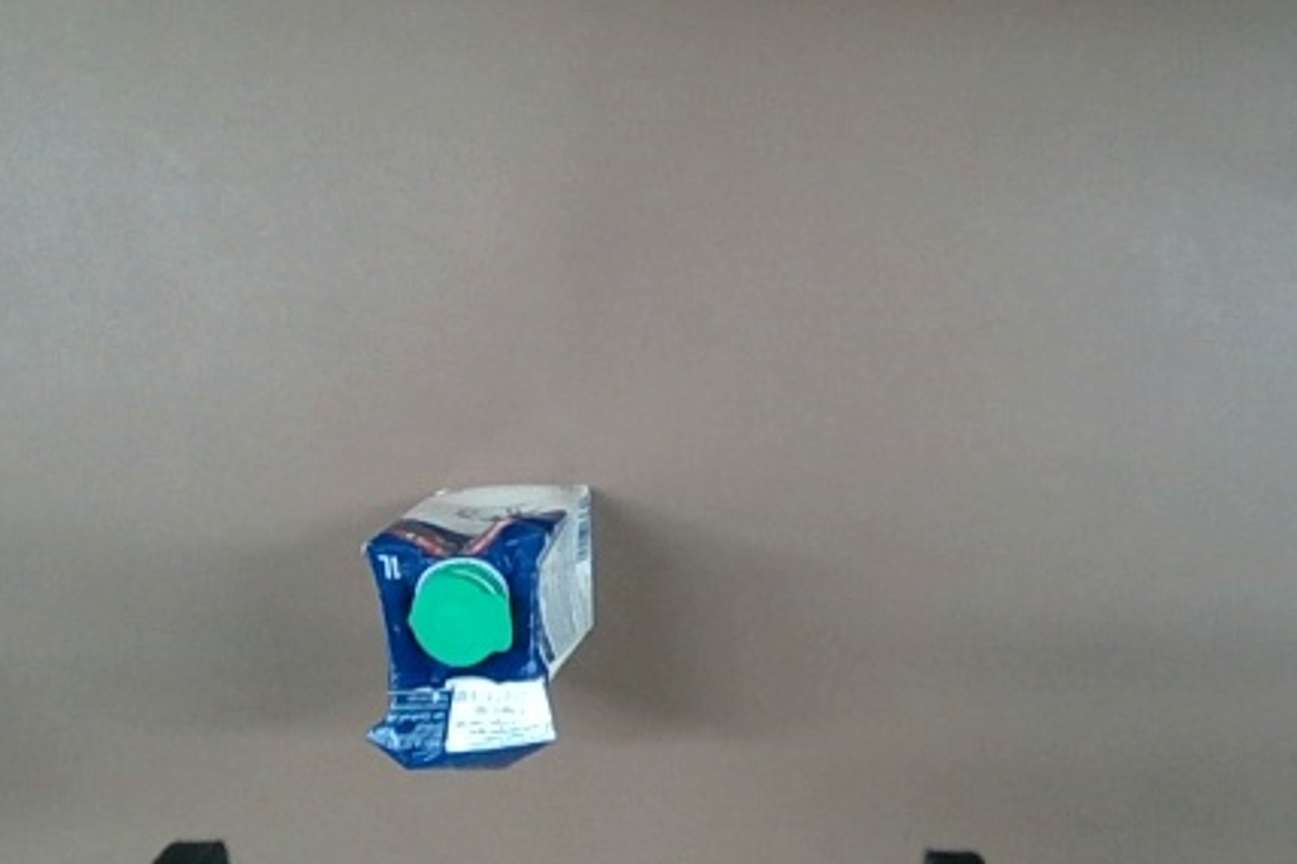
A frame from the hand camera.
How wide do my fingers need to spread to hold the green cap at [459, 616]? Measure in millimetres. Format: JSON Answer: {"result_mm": 32}
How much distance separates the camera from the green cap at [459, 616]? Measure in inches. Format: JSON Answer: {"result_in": 14.7}
